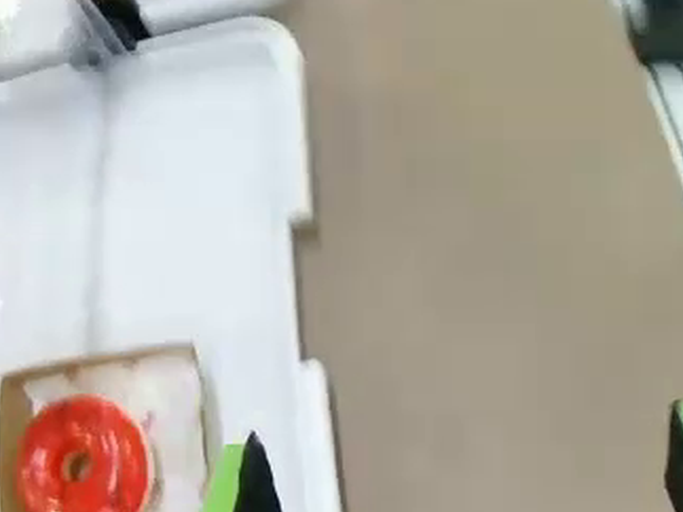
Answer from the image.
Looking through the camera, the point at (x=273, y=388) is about 0.458 metres away.
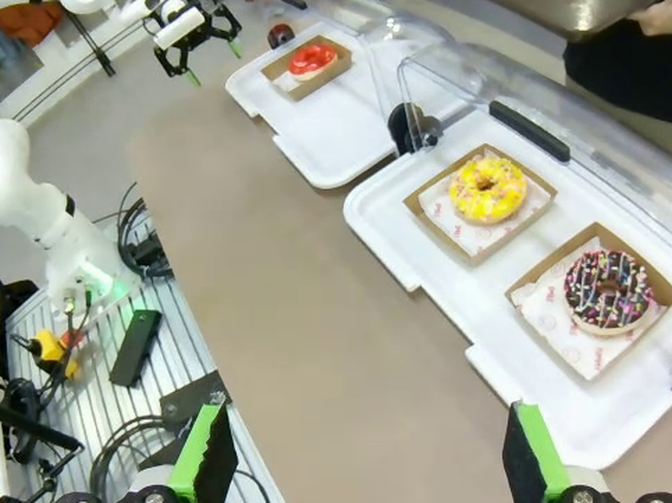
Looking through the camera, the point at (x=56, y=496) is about 0.698 metres away.
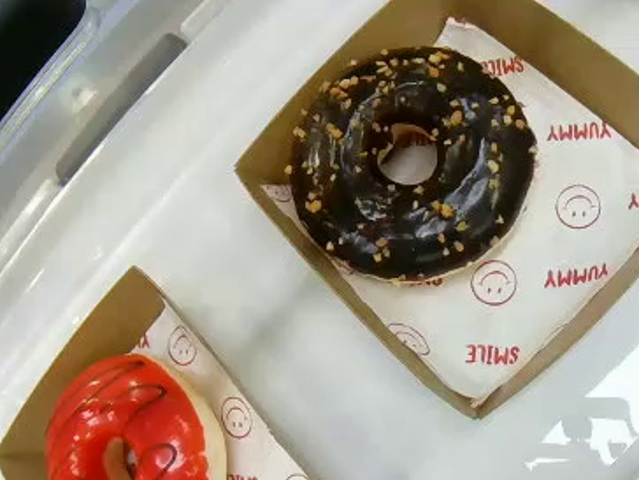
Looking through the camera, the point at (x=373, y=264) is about 0.229 metres away.
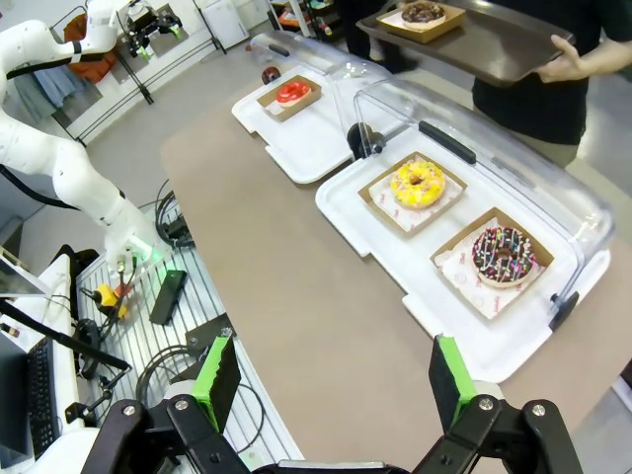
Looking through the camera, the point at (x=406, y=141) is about 0.668 metres away.
